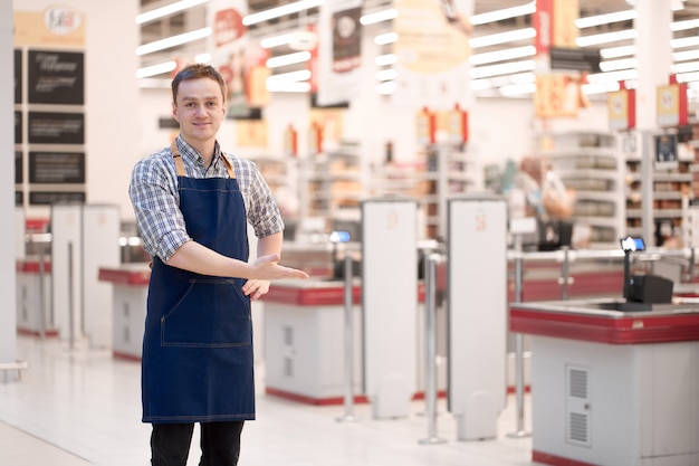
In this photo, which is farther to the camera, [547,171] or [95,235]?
[547,171]

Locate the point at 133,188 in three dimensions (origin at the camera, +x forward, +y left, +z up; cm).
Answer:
(320, 57, 12)

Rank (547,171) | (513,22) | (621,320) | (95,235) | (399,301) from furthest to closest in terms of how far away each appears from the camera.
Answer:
(513,22)
(547,171)
(95,235)
(399,301)
(621,320)

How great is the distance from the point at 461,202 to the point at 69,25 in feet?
26.4

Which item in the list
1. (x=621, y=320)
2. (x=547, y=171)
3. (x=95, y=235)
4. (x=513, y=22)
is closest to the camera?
(x=621, y=320)

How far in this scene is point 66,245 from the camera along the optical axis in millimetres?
12094

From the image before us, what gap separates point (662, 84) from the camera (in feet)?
32.8

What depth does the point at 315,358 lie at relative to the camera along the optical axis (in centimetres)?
808

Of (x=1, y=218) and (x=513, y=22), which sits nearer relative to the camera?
(x=1, y=218)

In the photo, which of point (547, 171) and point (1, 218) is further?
point (547, 171)

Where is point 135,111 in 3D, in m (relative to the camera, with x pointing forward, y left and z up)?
(13.86, 2.45, 1.40)

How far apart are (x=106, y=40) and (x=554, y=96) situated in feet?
19.3

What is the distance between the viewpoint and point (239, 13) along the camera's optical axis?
13.8m

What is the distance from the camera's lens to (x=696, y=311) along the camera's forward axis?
18.0 feet

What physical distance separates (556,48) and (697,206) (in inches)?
175

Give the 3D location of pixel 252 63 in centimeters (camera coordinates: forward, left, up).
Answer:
(1747, 140, 245)

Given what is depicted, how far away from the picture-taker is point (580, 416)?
563cm

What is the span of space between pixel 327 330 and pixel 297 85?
21.2 metres

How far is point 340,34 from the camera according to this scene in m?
12.2

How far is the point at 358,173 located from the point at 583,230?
9551 mm

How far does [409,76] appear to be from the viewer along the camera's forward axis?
1110cm

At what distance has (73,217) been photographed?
12.1 meters

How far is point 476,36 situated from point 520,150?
26.1 ft
